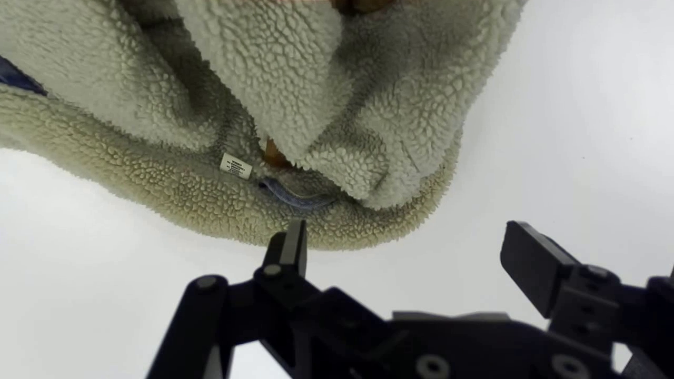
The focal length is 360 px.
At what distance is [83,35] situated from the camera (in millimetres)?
210

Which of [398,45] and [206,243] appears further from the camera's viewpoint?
[206,243]

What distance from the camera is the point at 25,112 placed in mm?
261

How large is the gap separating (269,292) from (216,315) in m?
0.017

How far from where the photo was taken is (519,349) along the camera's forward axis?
0.080 metres

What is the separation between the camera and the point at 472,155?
0.336 metres

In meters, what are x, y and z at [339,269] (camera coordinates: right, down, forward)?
(0.009, 0.085, 0.380)

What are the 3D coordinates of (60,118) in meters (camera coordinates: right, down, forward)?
(-0.199, -0.052, 0.265)

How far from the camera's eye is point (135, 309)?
37.0 centimetres

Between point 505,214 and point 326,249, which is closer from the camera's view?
point 326,249

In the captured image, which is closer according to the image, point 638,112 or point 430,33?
point 430,33

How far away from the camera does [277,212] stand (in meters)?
0.299

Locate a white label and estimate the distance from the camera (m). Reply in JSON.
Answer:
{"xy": [235, 165], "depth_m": 0.298}

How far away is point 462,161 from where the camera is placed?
339 millimetres

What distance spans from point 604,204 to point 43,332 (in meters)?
0.586

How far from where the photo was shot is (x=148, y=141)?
0.284 m

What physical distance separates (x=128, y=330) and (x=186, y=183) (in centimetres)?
20.3

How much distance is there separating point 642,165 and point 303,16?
1.159 ft
